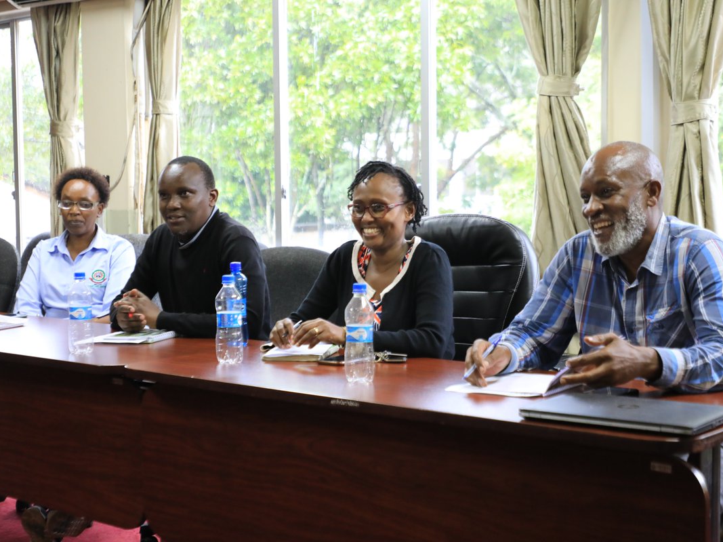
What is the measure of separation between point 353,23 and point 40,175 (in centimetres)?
308

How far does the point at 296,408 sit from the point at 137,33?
173 inches

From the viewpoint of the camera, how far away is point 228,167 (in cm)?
559

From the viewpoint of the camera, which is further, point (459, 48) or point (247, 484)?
point (459, 48)

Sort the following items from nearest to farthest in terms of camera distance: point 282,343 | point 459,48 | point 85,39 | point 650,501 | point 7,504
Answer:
point 650,501, point 282,343, point 7,504, point 459,48, point 85,39

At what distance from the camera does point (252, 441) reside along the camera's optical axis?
2080mm

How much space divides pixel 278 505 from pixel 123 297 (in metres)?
1.26

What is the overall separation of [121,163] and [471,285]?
3734mm

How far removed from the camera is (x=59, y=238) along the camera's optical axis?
4.01 m

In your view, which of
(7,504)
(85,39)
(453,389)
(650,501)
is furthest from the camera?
(85,39)

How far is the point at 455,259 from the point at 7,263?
2655 mm

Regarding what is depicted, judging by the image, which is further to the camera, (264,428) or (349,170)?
(349,170)

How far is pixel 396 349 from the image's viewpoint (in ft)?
7.82

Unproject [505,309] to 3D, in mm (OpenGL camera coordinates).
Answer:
(487, -130, -2785)

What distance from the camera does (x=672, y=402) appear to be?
62.2 inches

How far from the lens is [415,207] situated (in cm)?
283

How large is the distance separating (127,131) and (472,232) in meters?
3.67

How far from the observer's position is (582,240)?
2.33 m

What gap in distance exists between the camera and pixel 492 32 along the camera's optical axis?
4.50 metres

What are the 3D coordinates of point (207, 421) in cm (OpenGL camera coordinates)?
(-41, -40, -218)

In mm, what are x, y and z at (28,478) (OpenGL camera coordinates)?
(-1037, -648, -2573)

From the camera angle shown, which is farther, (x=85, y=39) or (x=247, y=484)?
(x=85, y=39)

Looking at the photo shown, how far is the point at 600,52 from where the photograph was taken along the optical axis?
4143 mm
